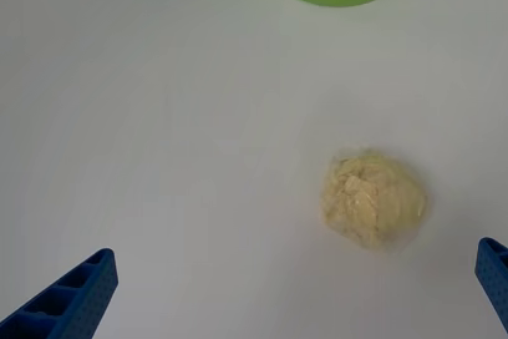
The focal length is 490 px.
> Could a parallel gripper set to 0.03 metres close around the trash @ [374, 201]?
No.
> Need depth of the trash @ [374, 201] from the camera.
About 0.297 metres.
